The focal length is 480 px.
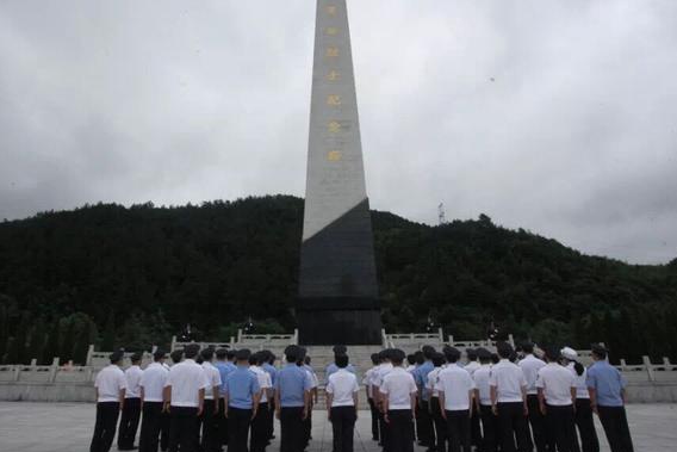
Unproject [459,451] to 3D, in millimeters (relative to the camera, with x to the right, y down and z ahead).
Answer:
(1029, 1927, 4265)

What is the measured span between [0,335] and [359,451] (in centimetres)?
1854

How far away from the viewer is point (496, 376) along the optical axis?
458 cm

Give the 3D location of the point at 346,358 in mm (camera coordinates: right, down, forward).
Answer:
(65, 1218, 4502)

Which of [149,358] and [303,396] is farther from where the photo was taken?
[149,358]

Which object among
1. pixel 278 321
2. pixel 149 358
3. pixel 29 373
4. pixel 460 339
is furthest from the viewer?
pixel 278 321

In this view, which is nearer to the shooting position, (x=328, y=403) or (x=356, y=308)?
(x=328, y=403)

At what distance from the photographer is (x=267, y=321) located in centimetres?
3739

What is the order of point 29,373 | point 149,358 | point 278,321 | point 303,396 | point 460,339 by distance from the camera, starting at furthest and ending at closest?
point 278,321, point 460,339, point 149,358, point 29,373, point 303,396

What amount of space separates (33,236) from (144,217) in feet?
40.4

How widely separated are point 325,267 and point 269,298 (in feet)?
98.6

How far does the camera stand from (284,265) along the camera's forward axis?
46.4 metres

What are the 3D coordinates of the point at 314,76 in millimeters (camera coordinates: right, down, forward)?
(-802, -4820, 15425)

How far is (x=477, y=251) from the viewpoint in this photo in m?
46.1

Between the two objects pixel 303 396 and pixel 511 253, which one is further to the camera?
pixel 511 253

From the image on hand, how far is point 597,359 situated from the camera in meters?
4.77

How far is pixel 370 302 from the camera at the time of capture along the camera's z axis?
1378 cm

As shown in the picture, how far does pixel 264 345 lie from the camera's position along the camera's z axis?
14.9 meters

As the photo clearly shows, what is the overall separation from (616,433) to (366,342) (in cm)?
927

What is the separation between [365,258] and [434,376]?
944cm

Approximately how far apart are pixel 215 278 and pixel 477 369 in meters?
42.3

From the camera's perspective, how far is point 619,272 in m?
43.9

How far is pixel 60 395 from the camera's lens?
10.6 metres
